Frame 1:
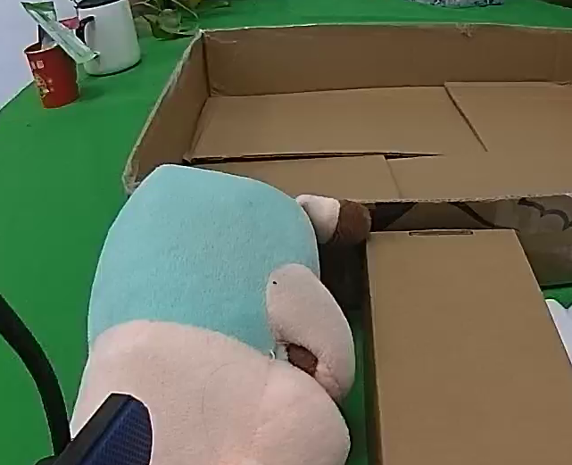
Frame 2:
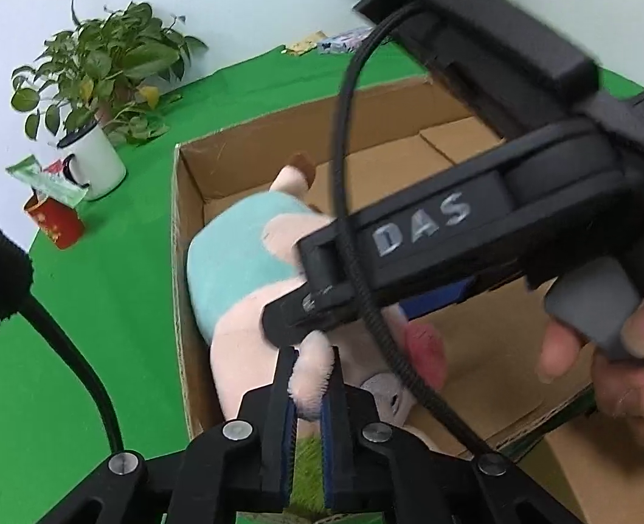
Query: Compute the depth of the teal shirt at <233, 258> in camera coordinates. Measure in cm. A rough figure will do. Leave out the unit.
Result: 19
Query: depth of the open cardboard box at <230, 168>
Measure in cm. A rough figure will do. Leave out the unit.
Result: 39
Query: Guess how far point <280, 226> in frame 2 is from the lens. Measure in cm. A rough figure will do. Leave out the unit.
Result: 19
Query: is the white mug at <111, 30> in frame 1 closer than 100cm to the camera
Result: Yes
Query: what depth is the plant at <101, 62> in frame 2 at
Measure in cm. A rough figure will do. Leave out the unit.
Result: 64
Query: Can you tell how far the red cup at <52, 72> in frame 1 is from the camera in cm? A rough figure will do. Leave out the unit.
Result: 66
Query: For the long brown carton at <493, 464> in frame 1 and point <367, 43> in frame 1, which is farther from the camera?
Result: point <367, 43> in frame 1
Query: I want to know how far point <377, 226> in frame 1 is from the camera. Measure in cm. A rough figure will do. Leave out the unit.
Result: 28
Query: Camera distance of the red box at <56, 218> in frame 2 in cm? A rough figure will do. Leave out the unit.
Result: 42
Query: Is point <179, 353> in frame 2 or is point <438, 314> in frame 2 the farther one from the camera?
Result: point <438, 314> in frame 2
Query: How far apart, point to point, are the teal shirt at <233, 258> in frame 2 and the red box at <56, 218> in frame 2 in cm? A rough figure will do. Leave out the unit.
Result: 40
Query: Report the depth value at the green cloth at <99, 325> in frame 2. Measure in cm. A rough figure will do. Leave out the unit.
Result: 32
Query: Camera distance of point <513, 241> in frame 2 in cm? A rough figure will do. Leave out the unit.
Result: 8
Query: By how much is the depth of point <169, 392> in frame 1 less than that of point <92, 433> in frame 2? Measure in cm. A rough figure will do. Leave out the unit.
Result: 7
